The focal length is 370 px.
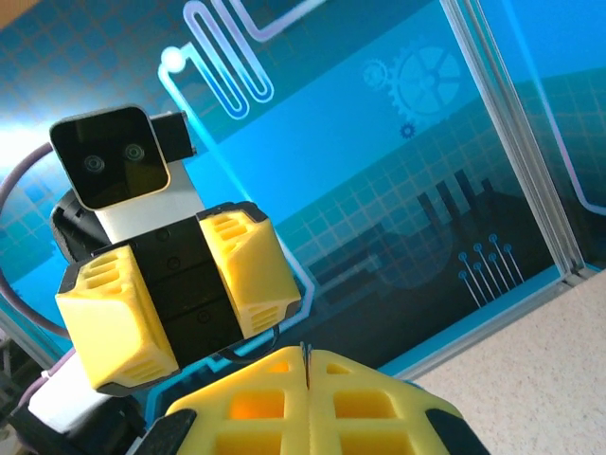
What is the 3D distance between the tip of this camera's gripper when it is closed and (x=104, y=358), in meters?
0.068

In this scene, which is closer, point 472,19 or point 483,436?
point 483,436

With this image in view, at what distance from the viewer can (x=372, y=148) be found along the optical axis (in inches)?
28.03

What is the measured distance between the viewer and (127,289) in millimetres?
119

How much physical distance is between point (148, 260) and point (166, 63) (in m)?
0.576

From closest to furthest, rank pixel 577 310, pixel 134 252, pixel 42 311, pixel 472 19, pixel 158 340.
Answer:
1. pixel 158 340
2. pixel 134 252
3. pixel 472 19
4. pixel 577 310
5. pixel 42 311

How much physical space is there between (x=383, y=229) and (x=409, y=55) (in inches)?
13.01

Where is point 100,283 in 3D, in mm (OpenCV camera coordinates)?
(-74, 19, 134)

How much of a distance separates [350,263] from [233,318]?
0.606 meters

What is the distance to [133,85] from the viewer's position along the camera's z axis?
0.642 metres

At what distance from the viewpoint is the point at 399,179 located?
28.88 inches

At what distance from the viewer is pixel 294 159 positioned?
2.312ft

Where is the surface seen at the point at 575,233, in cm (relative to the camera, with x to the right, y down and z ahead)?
(55.5, 0.5, 75.1)

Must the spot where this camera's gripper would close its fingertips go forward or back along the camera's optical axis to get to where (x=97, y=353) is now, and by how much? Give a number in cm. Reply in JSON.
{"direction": "forward", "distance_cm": 2.3}

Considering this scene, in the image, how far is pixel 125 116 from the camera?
17.3 cm

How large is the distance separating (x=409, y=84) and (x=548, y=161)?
0.304m

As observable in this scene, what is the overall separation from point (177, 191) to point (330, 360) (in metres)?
0.147

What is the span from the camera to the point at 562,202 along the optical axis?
2.389 feet

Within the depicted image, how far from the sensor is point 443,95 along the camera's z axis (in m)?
0.694

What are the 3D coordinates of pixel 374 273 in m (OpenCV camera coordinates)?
(0.148, 0.089, 0.786)

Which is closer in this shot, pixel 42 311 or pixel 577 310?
pixel 577 310

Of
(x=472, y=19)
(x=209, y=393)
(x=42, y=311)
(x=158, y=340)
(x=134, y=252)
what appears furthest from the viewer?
(x=42, y=311)

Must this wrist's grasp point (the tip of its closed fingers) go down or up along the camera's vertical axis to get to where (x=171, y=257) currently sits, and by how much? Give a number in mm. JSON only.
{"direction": "up", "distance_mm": 22}

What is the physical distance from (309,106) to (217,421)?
0.672m

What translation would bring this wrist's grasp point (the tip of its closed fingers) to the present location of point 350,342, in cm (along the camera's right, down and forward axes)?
(10.2, 21.4, 73.5)

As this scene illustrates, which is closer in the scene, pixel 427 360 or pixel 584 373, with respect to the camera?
pixel 584 373

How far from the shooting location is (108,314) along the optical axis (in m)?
0.112
